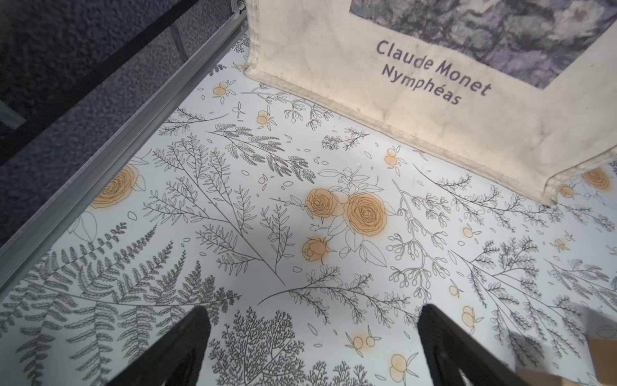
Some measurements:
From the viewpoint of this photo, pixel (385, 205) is 20.3 centimetres away.
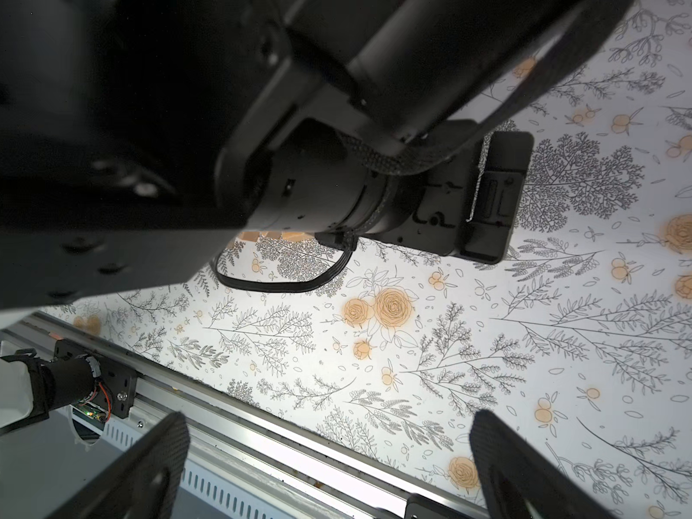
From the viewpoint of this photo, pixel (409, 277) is 30.9 centimetres away.
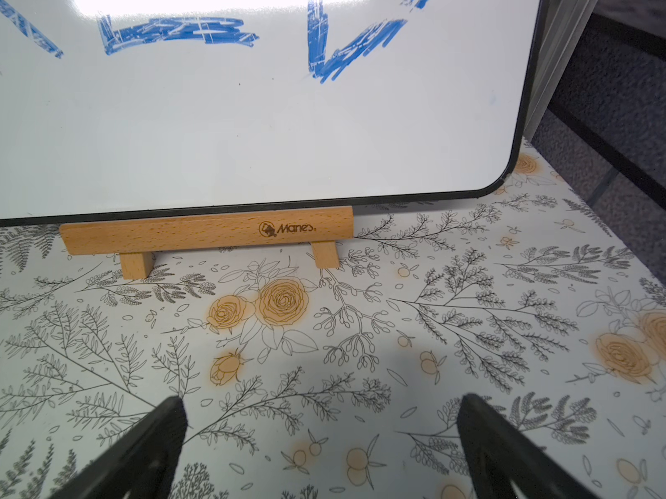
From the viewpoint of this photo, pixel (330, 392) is 16.5 centimetres away.
